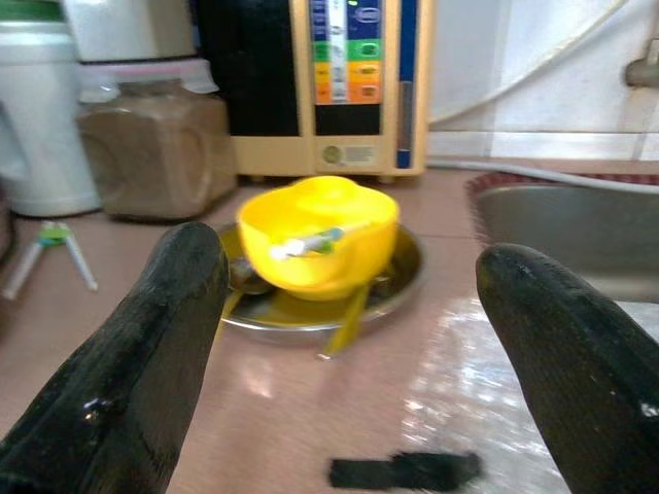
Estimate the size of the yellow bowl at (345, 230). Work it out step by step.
True span ≈ 10.3 cm
Edge pixels: (251, 262), (398, 213)
Apparent span = √((398 − 251)² + (262 − 213)²) = 155 px
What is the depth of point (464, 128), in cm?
58.4
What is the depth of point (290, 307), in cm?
28.1
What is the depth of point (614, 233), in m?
0.520
